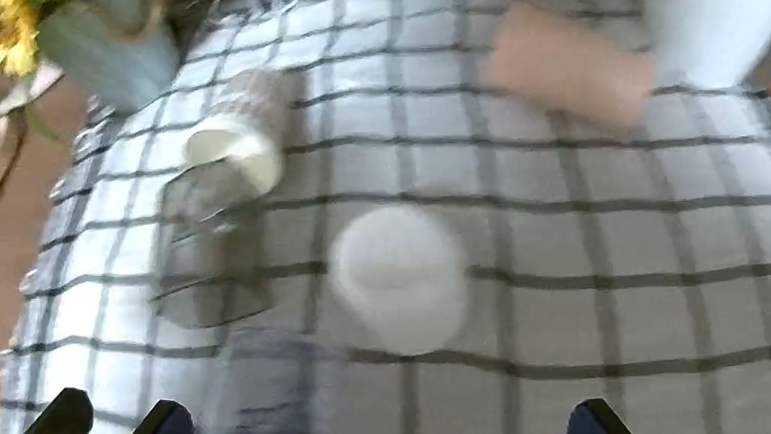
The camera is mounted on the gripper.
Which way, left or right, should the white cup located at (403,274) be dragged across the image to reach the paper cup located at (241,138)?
Left.
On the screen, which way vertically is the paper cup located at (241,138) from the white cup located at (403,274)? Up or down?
Up.
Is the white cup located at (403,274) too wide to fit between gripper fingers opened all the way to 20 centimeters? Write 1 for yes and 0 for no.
0
